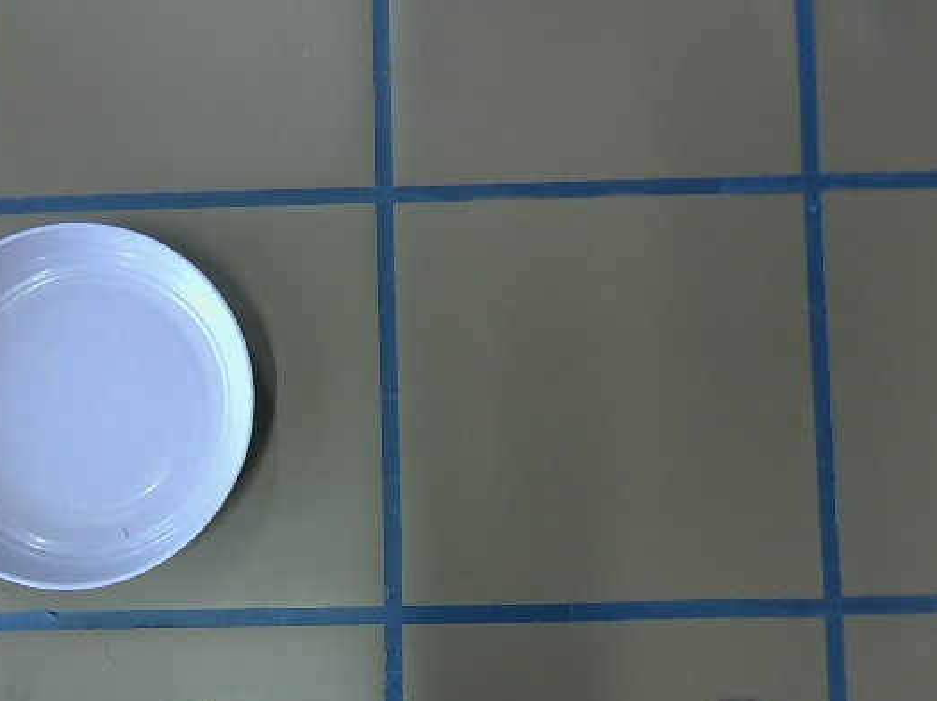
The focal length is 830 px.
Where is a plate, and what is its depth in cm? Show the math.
Location: (72, 384)
Edges: (71, 223), (71, 587)
Span in pixels = 587 − 223 = 364 px
Physical span ≈ 19.7 cm
Depth = focal length × physical span ÷ span in pixels = 830 × 19.7 ÷ 364 = 44.9 cm
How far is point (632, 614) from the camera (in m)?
0.449
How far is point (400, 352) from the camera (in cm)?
46.4
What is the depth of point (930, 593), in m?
0.445
